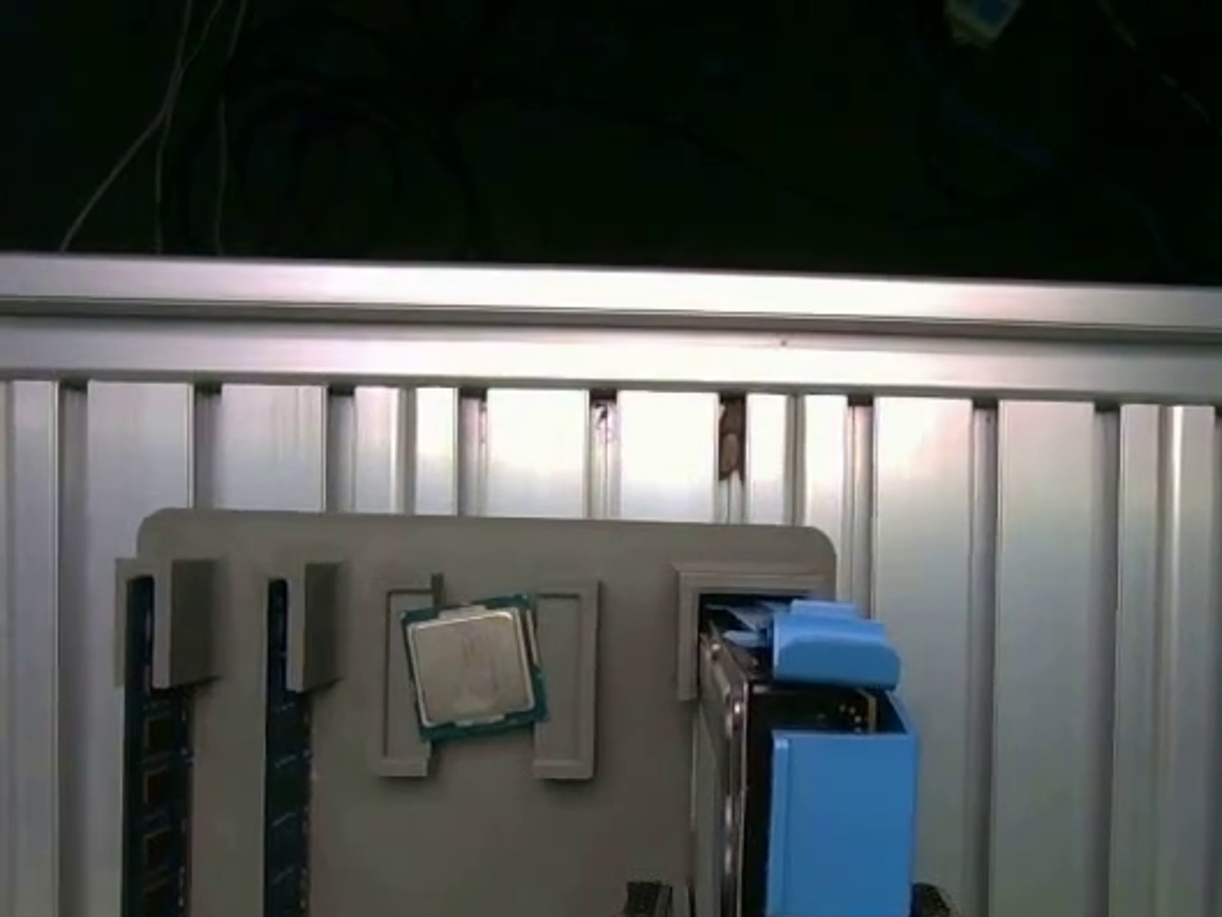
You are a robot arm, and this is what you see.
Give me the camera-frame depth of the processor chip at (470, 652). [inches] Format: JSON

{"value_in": 10.1}

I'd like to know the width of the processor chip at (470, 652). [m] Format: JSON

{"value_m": 0.035}

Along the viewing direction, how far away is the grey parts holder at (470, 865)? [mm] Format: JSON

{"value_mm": 270}

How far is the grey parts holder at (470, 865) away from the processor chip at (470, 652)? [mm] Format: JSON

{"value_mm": 66}

